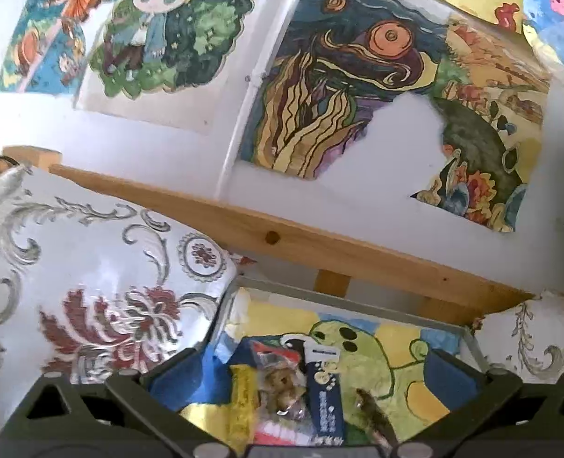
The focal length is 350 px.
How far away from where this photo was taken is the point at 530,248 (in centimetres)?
57.9

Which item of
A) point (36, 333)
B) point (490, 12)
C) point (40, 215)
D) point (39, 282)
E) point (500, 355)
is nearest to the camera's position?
point (36, 333)

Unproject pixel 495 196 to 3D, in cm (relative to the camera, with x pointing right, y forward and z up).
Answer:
(39.6, 56.1, 7.2)

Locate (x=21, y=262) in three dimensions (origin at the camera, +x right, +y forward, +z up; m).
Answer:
(-0.238, 0.248, -0.022)

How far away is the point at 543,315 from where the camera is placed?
0.42 m

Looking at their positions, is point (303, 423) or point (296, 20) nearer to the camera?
point (303, 423)

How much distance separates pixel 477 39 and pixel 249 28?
409 mm

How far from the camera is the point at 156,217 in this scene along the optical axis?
40.1 cm

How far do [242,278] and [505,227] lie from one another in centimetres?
50.3

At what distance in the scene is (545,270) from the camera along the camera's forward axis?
23.16 inches

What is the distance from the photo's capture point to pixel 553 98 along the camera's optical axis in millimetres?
519

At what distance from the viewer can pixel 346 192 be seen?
0.55 m

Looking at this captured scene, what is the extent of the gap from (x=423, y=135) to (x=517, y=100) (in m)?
0.23

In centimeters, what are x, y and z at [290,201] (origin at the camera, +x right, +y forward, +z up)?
(1.4, 55.4, 4.4)

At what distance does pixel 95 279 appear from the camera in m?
0.30

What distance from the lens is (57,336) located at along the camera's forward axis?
236 millimetres

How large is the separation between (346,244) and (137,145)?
14.63 inches

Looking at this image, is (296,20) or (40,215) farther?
(296,20)

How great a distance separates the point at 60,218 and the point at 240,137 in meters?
0.30

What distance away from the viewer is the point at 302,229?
1.629ft

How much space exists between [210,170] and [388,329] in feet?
1.19

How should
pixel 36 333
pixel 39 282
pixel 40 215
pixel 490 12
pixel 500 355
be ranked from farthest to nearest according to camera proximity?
pixel 490 12 → pixel 500 355 → pixel 40 215 → pixel 39 282 → pixel 36 333

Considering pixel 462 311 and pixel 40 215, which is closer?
pixel 40 215
